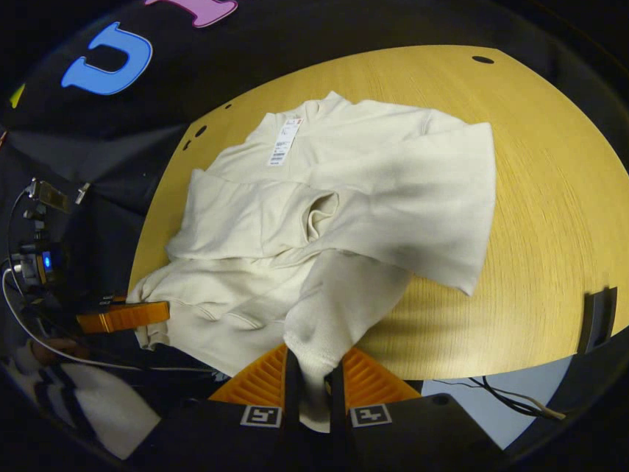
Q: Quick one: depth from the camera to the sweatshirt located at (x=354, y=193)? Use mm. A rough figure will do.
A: 270mm
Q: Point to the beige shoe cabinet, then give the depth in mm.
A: I can't see the beige shoe cabinet here.
